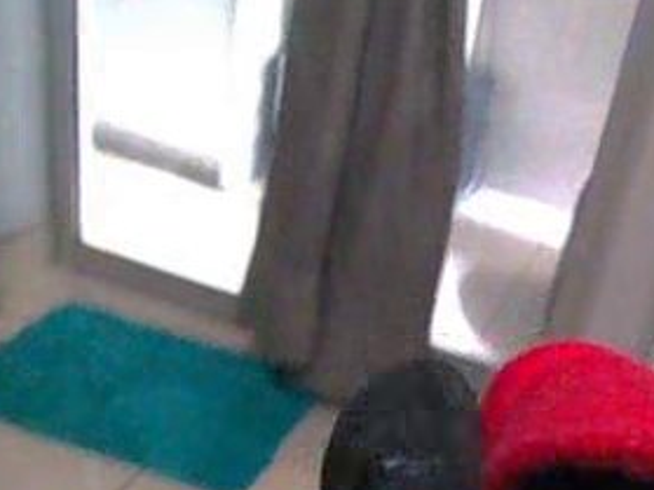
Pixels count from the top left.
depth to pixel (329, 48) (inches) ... 50.9
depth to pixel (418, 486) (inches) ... 2.6
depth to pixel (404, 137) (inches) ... 51.1
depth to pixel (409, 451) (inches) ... 2.8
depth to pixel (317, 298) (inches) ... 56.6
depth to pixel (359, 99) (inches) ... 51.5
